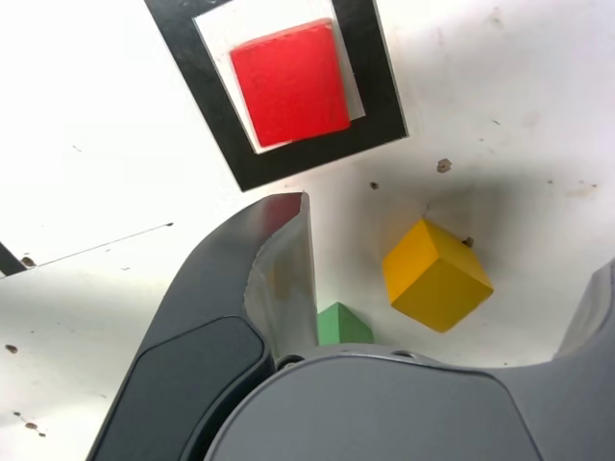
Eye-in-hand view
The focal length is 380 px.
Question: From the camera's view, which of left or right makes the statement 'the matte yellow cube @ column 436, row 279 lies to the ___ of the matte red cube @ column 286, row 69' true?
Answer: Right.

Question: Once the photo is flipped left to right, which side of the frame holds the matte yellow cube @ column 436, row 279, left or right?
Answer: Left.

